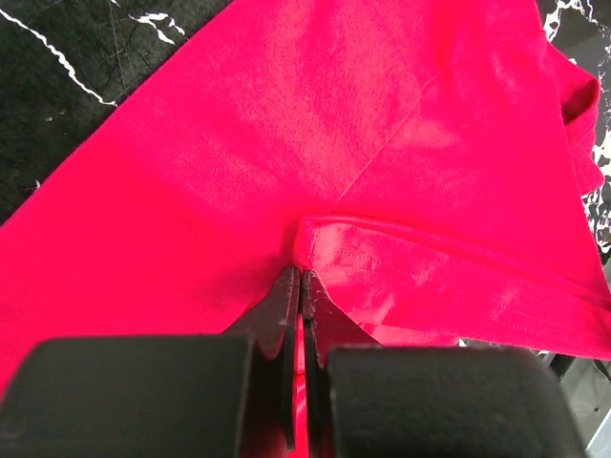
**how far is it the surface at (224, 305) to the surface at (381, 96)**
4.5 in.

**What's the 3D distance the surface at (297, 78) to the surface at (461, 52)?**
3.6 in.

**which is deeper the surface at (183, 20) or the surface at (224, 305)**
The surface at (224, 305).

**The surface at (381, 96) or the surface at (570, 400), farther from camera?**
The surface at (570, 400).

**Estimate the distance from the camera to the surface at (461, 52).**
7.1 in.

